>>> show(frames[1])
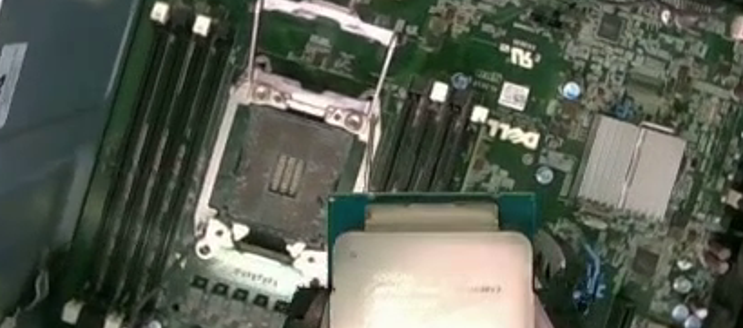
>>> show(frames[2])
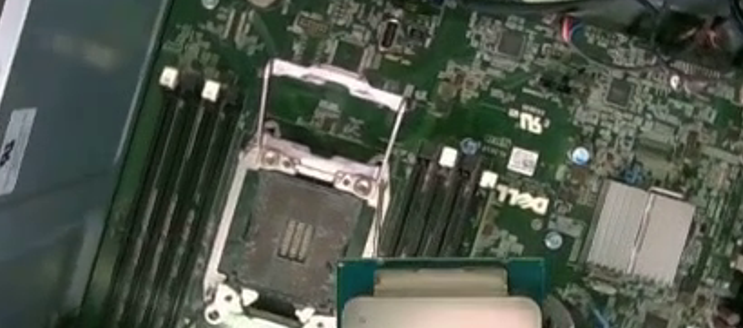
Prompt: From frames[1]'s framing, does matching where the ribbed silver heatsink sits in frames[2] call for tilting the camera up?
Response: Yes.

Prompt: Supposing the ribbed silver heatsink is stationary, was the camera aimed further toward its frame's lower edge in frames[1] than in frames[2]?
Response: Yes.

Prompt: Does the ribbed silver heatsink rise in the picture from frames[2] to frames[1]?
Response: Yes.

